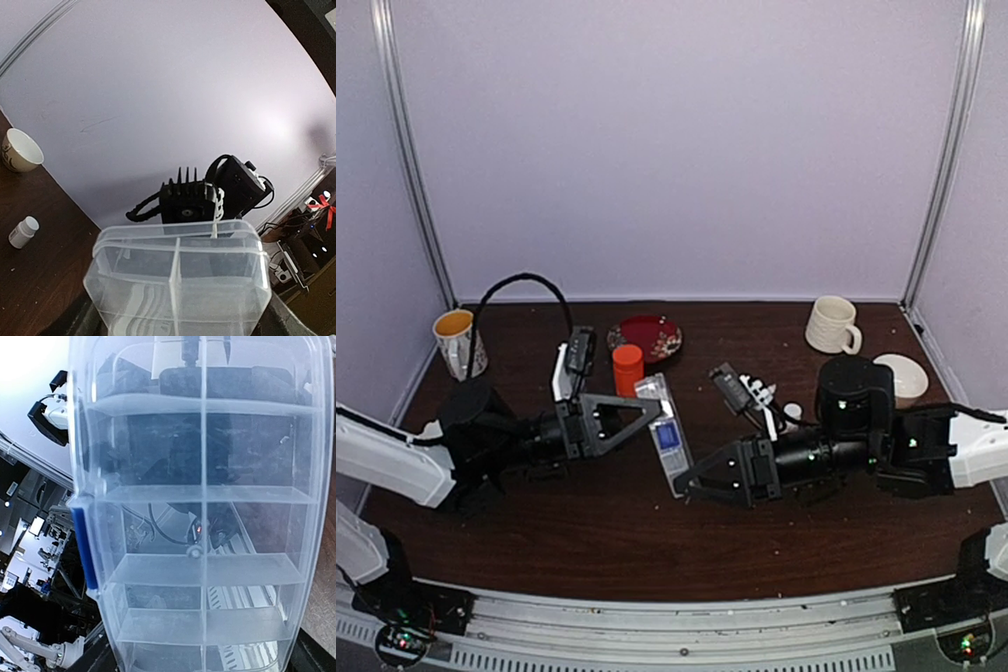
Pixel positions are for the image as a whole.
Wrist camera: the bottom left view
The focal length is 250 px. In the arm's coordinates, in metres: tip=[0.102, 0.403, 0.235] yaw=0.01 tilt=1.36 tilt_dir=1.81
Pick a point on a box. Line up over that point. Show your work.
Box: at (204, 517)
Going straight down, the gripper lands at: (204, 639)
Gap right in the picture: about 0.039 m
Gap up in the picture: about 0.020 m
Picture right, in the arm's axes = (cos(yaw), sin(yaw)) = (cos(0.01), sin(0.01)) = (1.000, 0.010)
Picture up, in the arm's axes = (-sin(yaw), cos(yaw)) = (-0.010, 1.000)
Move = gap right * picture right + gap up * picture up = 0.039 * (1.000, 0.010) + 0.020 * (-0.010, 1.000) = (0.039, 0.020) m
New position = tip + move = (0.102, 0.403) + (0.039, 0.020) = (0.141, 0.423) m
Length of the move = sqrt(0.039^2 + 0.020^2) = 0.044 m
Already lined up (within 0.02 m)? 0.044 >= 0.02, so no
